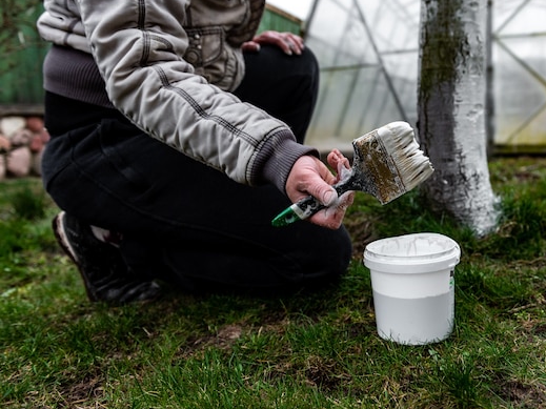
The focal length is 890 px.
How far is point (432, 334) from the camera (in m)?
1.361
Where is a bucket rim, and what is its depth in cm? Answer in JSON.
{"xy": [412, 261], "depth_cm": 134.2}
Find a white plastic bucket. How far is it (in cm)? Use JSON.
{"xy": [413, 286], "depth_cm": 134.3}
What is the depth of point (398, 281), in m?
1.351
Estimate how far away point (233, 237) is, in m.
1.537
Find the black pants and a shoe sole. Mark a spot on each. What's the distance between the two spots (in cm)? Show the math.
Black pants: pixel (191, 193), depth ≈ 153.1 cm
Shoe sole: pixel (69, 249), depth ≈ 169.1 cm
Offset in the image plane ≈ 27.9 cm
Depth offset = 169.1 − 153.1 = 16.0 cm
Distance = √(offset in the image plane² + depth offset²) = √(27.9² + 16.0²) = 32.2 cm
